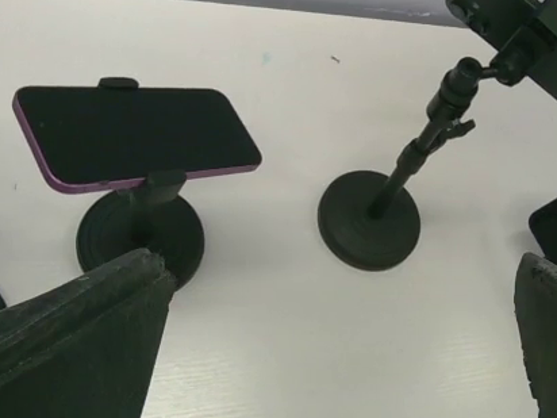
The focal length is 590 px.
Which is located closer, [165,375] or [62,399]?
[62,399]

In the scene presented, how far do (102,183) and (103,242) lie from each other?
0.229 meters

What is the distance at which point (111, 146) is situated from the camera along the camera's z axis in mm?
351

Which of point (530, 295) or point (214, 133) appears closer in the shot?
point (530, 295)

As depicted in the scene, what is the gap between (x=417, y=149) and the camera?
1.613 feet

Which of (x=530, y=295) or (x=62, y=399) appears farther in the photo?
(x=530, y=295)

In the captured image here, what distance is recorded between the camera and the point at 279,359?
0.551 meters

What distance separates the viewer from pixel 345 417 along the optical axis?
0.540 meters

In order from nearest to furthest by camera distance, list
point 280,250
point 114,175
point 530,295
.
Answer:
1. point 530,295
2. point 114,175
3. point 280,250

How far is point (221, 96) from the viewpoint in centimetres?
43.3

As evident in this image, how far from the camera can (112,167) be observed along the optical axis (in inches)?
13.48

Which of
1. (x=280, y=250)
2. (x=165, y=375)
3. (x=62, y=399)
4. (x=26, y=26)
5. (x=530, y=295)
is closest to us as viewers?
(x=62, y=399)

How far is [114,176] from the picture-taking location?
339mm

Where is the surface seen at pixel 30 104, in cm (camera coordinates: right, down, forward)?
(-13.4, -5.7, 33.9)

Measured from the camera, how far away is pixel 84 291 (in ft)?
0.382

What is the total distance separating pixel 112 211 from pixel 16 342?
0.483m

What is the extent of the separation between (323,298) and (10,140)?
337 millimetres

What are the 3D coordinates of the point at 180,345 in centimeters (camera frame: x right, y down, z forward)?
(-8.5, 12.2, 54.1)

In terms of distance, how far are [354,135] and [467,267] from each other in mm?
195

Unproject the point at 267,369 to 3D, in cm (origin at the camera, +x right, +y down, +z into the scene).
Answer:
(-0.9, 14.7, 54.6)

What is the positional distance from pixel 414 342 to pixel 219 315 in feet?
0.639

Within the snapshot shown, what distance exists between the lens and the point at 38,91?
34.8cm

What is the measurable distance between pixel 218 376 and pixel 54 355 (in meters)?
0.452
